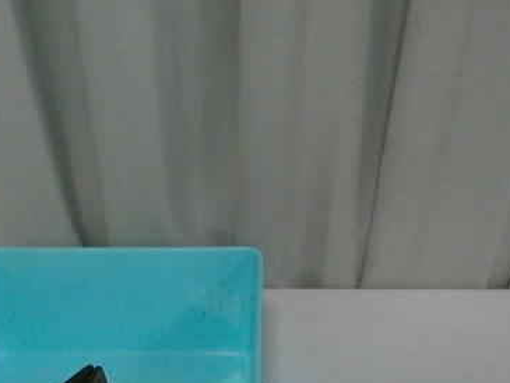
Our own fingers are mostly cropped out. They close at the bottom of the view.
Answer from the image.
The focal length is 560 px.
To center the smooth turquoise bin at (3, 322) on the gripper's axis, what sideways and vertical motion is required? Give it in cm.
The gripper should go 23.3 centimetres left and 21.3 centimetres down.
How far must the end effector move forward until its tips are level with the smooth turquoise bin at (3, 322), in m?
Something like 0.296 metres.
